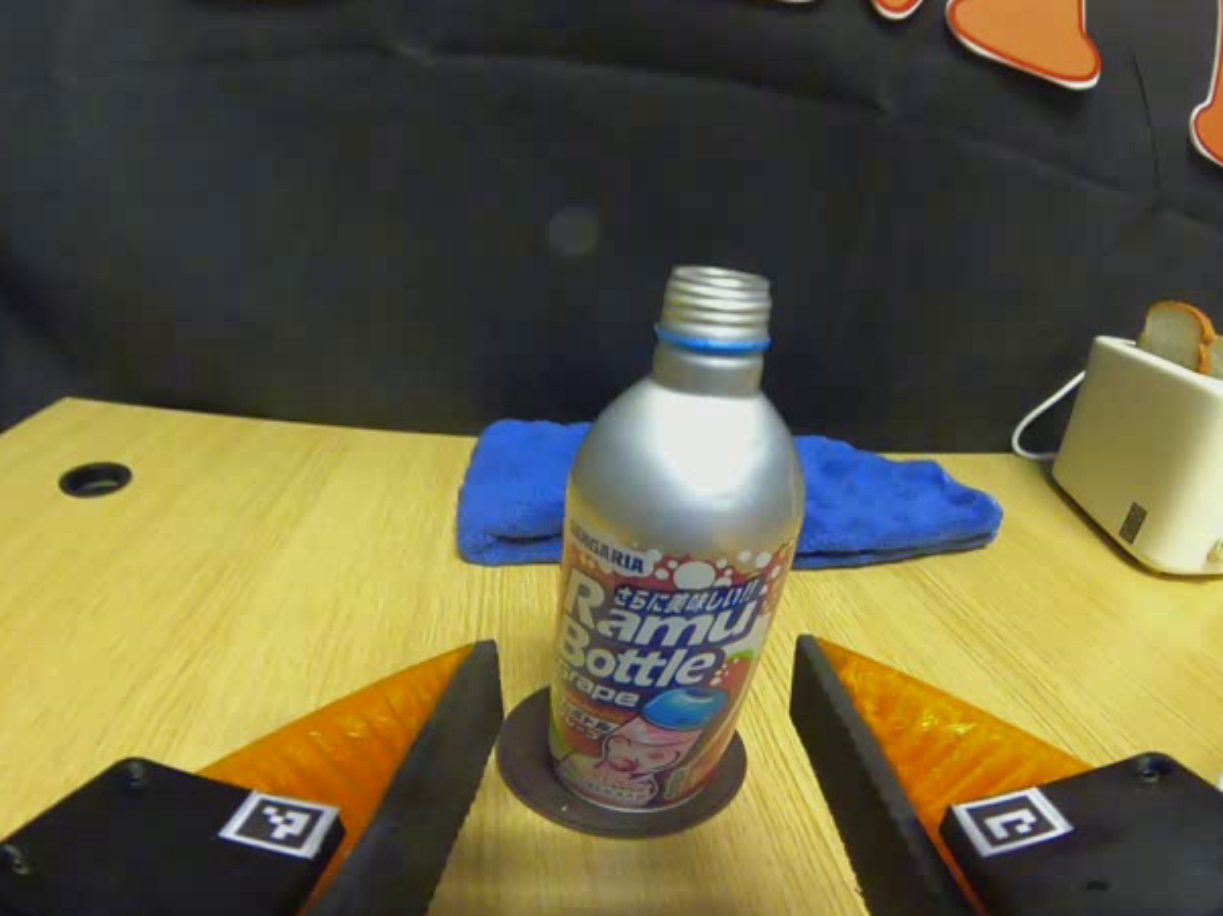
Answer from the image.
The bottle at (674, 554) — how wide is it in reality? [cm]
approx. 6.0 centimeters
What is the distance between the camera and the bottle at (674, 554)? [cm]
approx. 14.7 centimeters
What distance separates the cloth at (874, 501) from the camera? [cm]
approx. 39.7 centimeters
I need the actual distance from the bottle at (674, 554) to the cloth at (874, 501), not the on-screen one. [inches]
approx. 11.6 inches
